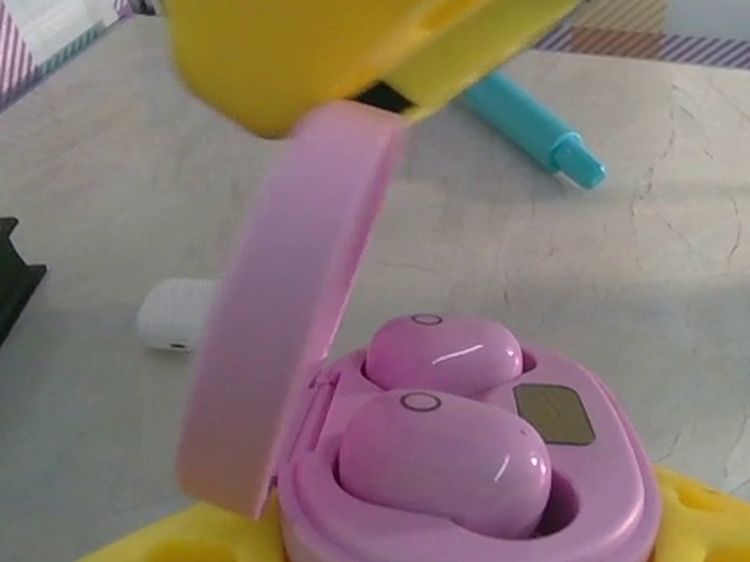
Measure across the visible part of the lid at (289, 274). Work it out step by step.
Physical span ≈ 3.8 cm
Edge pixels: (208, 500), (352, 103)
Apparent span = √((352 − 208)² + (500 − 103)²) = 422 px
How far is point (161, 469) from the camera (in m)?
0.334
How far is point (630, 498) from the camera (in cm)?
6.6
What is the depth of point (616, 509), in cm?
6.5
